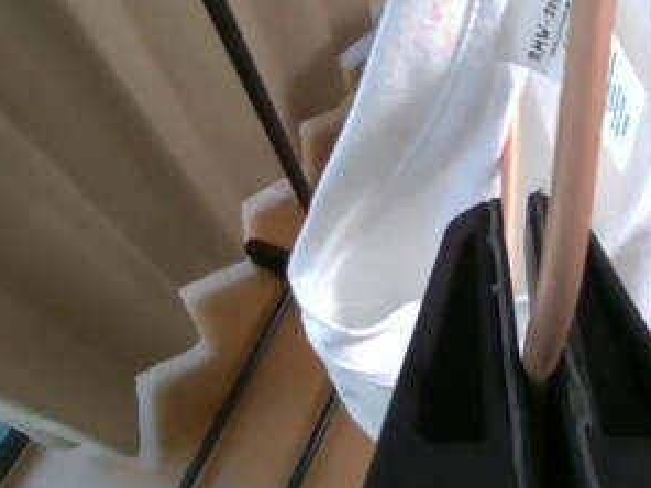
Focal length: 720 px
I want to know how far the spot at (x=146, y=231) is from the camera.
114.0 centimeters.

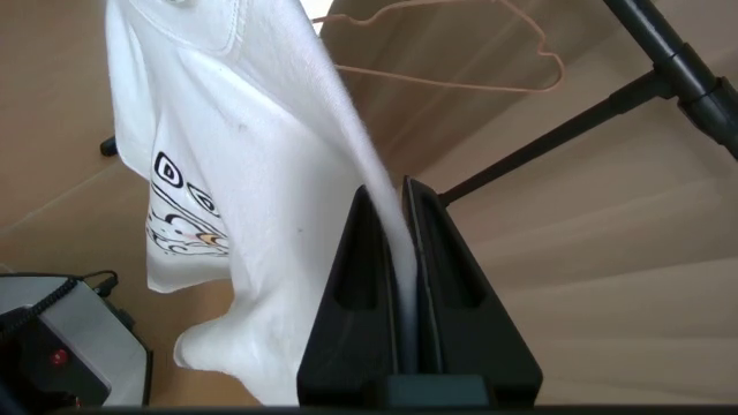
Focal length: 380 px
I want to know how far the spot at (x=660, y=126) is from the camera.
50.1 centimeters.

